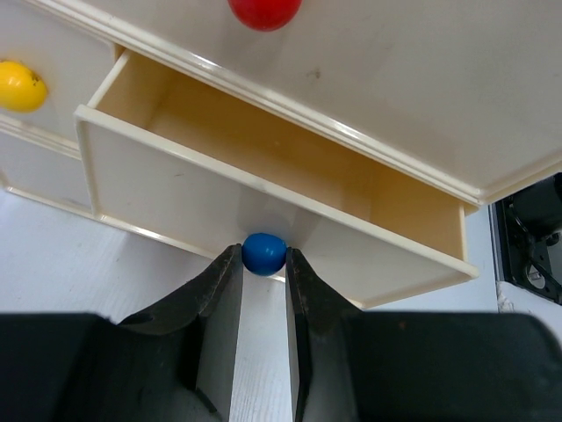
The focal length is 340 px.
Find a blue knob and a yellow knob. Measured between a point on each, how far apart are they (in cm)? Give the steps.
Blue knob: at (264, 251), depth ≈ 13.3 cm
Yellow knob: at (22, 87), depth ≈ 13.4 cm
Gap across the image ≈ 11.5 cm
Depth gap = 13.4 - 13.3 = 0.1 cm
Straight-line distance = √(gap across the image² + depth gap²) = √(11.5² + 0.1²) = 11.5 cm
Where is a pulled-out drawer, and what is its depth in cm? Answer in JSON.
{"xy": [194, 169], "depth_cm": 10.8}
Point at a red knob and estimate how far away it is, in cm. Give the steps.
Position in the image: (262, 15)
Edge pixels: (236, 15), (294, 15)
Size in the image = 294 - 236 = 58 px
True size ≈ 1.5 cm
Distance from the camera = focal length · true size / size in the image = 340 · 1.5 / 58 = 8.8 cm
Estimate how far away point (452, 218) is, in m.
0.150
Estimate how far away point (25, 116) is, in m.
0.158
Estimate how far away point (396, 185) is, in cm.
20.4
